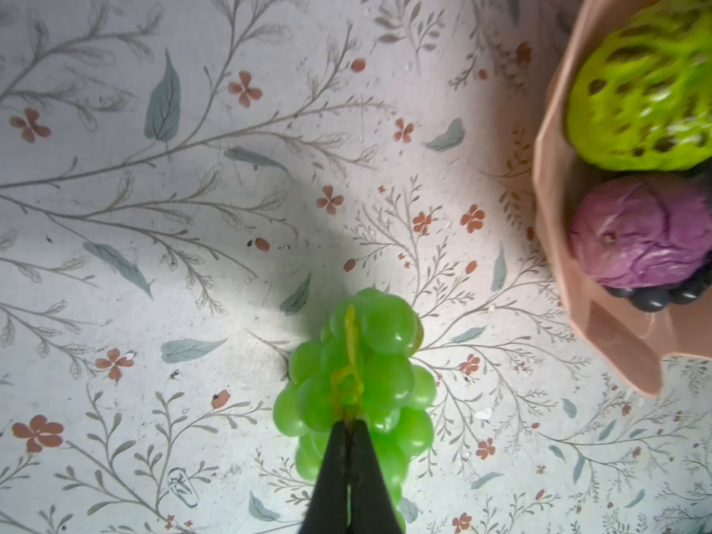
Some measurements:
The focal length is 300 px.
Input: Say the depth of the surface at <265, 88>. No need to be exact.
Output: 6 inches
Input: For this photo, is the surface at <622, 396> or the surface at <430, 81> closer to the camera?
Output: the surface at <430, 81>
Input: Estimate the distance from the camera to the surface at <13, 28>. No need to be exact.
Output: 4 inches
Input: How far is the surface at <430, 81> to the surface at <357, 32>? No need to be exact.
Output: 2 inches
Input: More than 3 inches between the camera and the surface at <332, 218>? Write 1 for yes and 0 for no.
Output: 1
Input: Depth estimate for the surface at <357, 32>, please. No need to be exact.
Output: 6 inches
